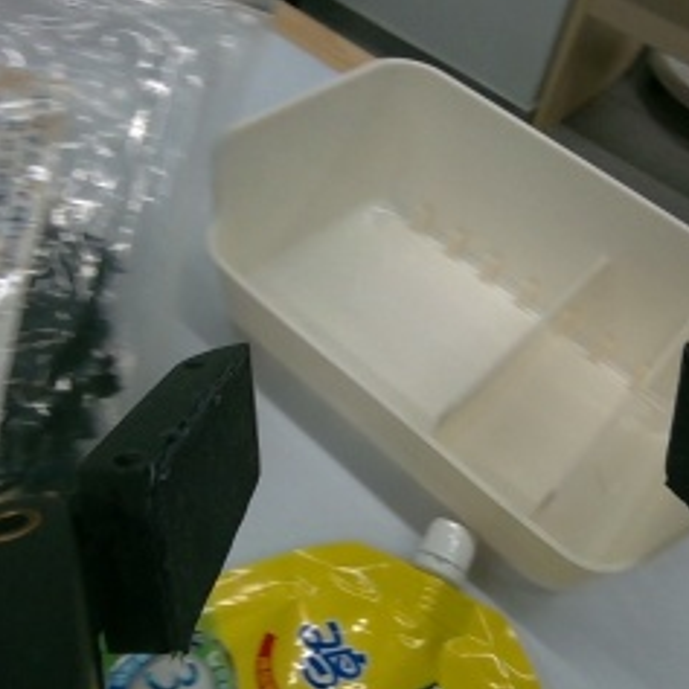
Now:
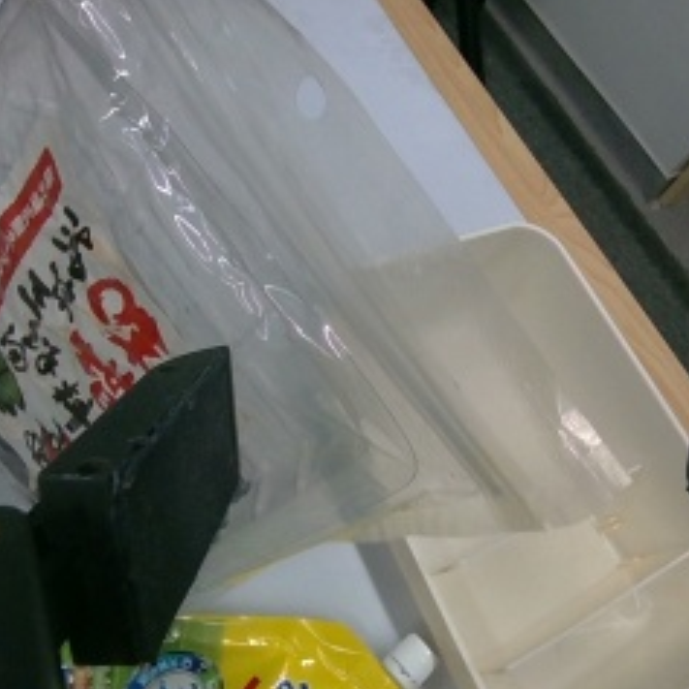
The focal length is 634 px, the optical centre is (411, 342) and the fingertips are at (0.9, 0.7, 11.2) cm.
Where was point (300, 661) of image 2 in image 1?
[315, 596]
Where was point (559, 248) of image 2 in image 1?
[439, 74]
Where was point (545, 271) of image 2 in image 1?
[432, 100]
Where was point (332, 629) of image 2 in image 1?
[341, 549]
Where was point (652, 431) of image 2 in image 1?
[614, 222]
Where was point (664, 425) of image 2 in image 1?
[629, 211]
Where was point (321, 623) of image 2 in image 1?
[325, 547]
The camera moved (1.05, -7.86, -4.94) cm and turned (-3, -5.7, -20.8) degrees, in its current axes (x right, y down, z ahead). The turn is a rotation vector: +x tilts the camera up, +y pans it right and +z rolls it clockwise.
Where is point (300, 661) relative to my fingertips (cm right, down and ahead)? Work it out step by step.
In image 1: (315, 596)
Lens distortion: small
Without the rotation = (315, 596) rotated by (3, 5.7, 20.8) degrees = (304, 518)
Parallax in y = 518 - 661 = -143 px
Pixels from centre = 518 - 342 = 176 px
Depth = (focal length * move down - pixels from centre * move ahead) / parallax = (634 * (-7.86) - 176 * (-4.94)) / (-143) = (-4983.24 - (-869.44)) / (-143) = -4113.8 / (-143) = 28.8 cm
Right of the camera: about -5.1 cm
Down from the camera: about 14.7 cm
From the fingertips = (right, down, depth) - fingertips = (-5.1, 14.7, 28.8) - (0.9, 0.7, 11.2) = (-6.0, 14.0, 17.6) cm
If I closed now, would that point be between the fingertips? no
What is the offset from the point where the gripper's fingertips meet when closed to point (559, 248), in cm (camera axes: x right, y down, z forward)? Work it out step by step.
In image 1: (439, 74)
Lens distortion: small
Without the rotation = (439, 74) rotated by (3, 5.7, 20.8) degrees = (607, 70)
Parallax in y = 70 - 248 = -178 px
Pixels from centre = 70 - 342 = -272 px
Depth = (focal length * move down - pixels from centre * move ahead) / parallax = (634 * (-7.86) - (-272) * (-4.94)) / (-178) = (-4983.24 - 1343.68) / (-178) = -6326.92 / (-178) = 35.5 cm
Right of the camera = (x - centre x) * depth / focal length = (559 - 411) * 35.5 / 634 = 8.3 cm
Down from the camera = (y - centre y) * depth / focal length = (248 - 342) * 35.5 / 634 = -5.3 cm
From the fingertips = (right, down, depth) - fingertips = (8.3, -5.3, 35.5) - (0.9, 0.7, 11.2) = (7.4, -6.0, 24.3) cm
If I closed now, would that point be between the fingertips? no
